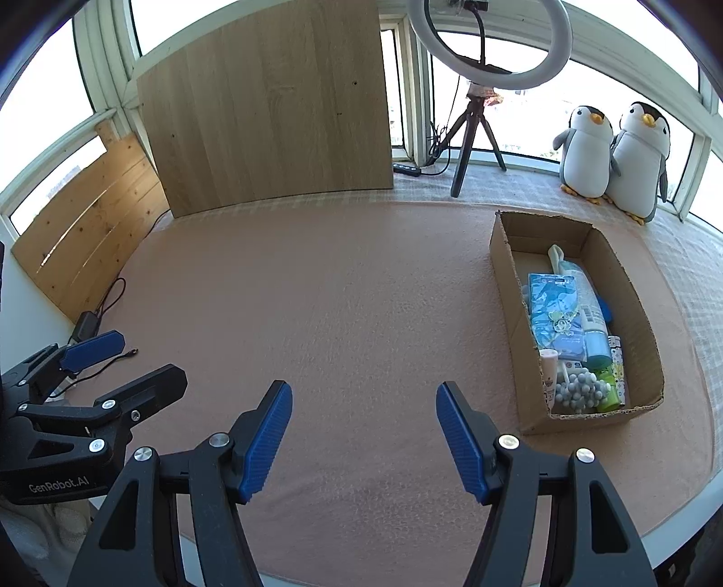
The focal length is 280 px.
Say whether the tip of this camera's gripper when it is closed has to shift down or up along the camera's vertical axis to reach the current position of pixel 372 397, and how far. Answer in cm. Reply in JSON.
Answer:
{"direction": "down", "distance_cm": 4.4}

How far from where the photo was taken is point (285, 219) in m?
0.458

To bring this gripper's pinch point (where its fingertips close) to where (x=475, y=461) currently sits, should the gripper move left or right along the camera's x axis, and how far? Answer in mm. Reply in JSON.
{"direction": "right", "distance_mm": 32}

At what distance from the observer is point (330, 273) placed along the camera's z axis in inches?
14.22

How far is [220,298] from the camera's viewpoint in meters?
0.364

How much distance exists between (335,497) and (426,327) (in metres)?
0.196

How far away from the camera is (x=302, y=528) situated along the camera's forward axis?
187 millimetres

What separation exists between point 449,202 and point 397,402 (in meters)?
0.343

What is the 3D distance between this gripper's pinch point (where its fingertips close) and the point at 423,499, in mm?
147

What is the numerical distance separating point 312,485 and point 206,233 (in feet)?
1.623

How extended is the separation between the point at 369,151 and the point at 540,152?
421mm

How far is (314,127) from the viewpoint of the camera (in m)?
0.407

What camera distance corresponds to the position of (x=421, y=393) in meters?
0.254

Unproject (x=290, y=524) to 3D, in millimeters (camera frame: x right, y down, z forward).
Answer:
(-65, 188, 190)

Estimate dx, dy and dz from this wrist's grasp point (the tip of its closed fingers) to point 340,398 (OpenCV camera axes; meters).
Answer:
(-0.023, 0.046, 0.132)

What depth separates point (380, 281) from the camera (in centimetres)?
34.3

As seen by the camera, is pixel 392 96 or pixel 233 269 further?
pixel 392 96

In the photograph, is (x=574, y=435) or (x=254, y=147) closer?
(x=574, y=435)

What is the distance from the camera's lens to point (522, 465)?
0.060 metres

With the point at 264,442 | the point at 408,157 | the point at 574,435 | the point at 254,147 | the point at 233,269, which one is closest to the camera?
the point at 264,442

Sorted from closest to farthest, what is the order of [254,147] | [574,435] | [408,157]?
[574,435], [254,147], [408,157]

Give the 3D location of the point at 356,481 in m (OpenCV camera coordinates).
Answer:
(-0.005, 0.146, 0.211)

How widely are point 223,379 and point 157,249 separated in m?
0.424

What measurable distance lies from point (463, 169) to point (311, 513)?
20.78 inches

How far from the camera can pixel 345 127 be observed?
402 mm

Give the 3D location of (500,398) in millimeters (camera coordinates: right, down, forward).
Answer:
(132, 83, 237)
